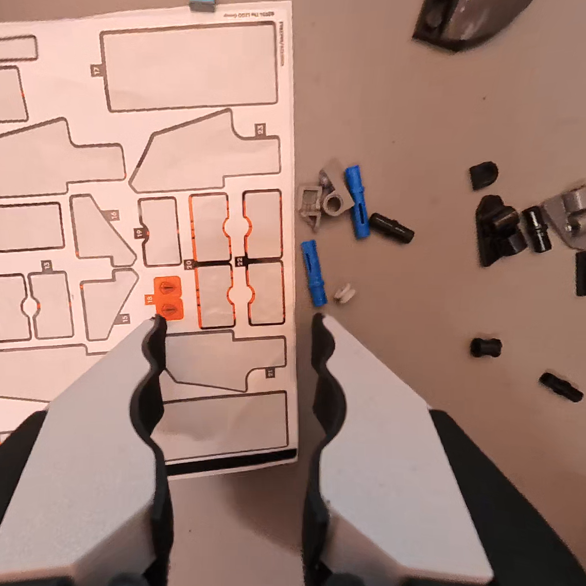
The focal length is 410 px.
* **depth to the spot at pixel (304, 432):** 166 mm
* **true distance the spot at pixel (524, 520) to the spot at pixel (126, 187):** 144 mm
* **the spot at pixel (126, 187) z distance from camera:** 146 mm
